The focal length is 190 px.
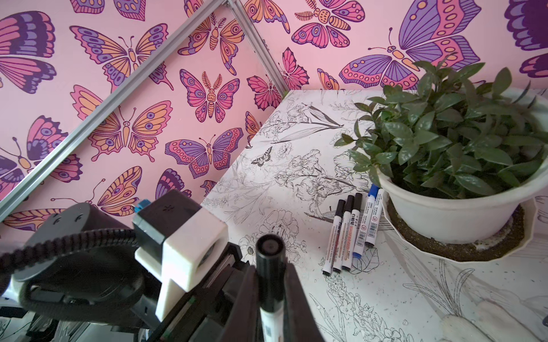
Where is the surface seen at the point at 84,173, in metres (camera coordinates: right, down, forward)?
(-0.540, 0.021, 0.565)

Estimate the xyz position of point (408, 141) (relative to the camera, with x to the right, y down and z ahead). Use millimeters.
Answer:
(140, -23, 193)

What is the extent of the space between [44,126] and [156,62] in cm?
32.1

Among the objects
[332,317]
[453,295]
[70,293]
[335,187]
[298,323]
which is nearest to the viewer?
[298,323]

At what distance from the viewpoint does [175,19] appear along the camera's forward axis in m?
0.58

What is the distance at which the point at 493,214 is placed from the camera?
7.81 inches

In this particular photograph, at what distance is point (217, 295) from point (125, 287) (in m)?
0.08

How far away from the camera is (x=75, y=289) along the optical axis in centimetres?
13.8

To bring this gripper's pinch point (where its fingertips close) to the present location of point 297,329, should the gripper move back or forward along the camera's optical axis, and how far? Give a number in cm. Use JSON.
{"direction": "back", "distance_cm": 3.5}

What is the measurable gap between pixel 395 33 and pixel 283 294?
20.84 inches

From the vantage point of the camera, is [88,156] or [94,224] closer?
[94,224]

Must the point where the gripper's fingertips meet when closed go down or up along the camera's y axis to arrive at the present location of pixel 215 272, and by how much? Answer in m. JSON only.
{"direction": "down", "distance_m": 0.036}

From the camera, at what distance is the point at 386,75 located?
49.2 cm

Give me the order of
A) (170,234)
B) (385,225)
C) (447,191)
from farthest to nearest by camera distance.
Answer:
1. (385,225)
2. (447,191)
3. (170,234)

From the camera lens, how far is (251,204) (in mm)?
551

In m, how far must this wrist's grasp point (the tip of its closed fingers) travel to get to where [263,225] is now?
0.40

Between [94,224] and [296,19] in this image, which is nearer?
[94,224]

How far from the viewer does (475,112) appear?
17.4 cm

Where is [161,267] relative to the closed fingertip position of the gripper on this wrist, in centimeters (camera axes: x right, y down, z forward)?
(-6.1, 0.5, 1.8)

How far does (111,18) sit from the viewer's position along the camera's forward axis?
511 mm

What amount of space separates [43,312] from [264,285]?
0.18 metres

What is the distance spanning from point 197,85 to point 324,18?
1.431 ft

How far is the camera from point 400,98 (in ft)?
0.64

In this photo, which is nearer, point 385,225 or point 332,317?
point 332,317

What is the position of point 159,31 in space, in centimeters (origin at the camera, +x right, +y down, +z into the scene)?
(-32.3, -37.6, 57.2)

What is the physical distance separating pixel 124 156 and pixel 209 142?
0.27 metres

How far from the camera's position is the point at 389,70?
47.8 cm
